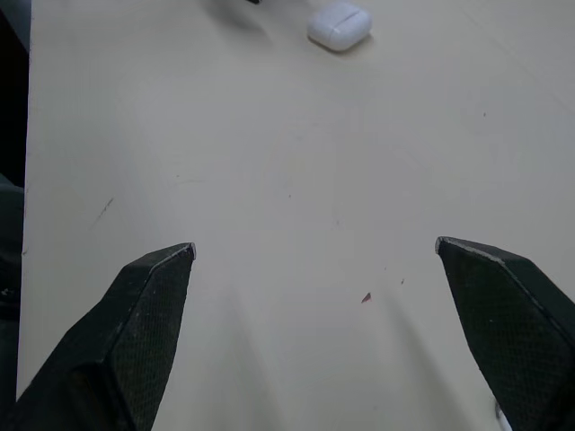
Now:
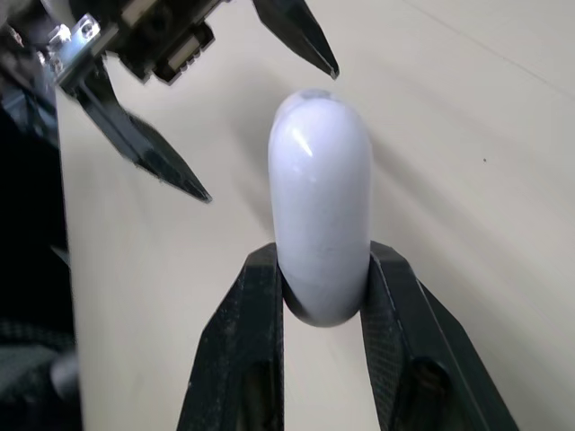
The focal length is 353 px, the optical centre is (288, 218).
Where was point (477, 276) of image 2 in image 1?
[480, 209]
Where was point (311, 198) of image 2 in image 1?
moved
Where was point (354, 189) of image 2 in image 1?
moved
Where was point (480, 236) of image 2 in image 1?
[484, 181]
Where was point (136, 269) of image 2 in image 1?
[134, 119]
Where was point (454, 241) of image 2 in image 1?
[463, 180]
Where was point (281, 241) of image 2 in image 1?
moved
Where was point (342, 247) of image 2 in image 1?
moved
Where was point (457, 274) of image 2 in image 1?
[464, 203]
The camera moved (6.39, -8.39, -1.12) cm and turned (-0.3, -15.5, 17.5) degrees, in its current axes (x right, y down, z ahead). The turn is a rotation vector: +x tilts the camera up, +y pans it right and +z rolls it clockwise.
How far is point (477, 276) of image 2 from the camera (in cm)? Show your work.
Same point in image 1: (480, 209)
Lens distortion: small
Without the rotation = (480, 209) rotated by (0.3, 15.5, -17.5) degrees = (612, 119)
Parallax in y = 119 − 276 = -157 px
Pixels from centre = 119 − 218 = -99 px
Depth = (focal length × move down − pixels from centre × move ahead) ÷ parallax = (353 × (-8.39) − (-99) × (-1.12)) ÷ (-157) = (-2961.67 − 110.88) ÷ (-157) = -3072.55 ÷ (-157) = 19.6 cm
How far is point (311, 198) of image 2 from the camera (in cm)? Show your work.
Same point in image 1: it moved, so can't triangulate
Depth ≈ 6.7 cm
